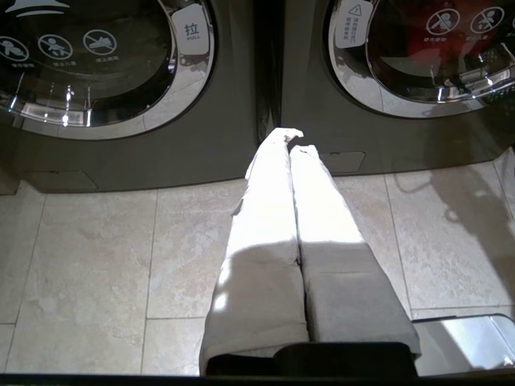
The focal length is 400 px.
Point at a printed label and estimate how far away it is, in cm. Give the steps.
Location: (355, 12)
Edges: (335, 20), (367, 27)
Apparent span = √((367 − 335)² + (27 − 20)²) = 33 px
Real span ≈ 5.6 cm
Distance = focal length × real span ÷ apparent span = 400 × 5.6 ÷ 33 = 67.9 cm
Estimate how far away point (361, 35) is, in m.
0.680
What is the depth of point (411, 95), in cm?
82.3
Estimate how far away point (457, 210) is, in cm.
111.7
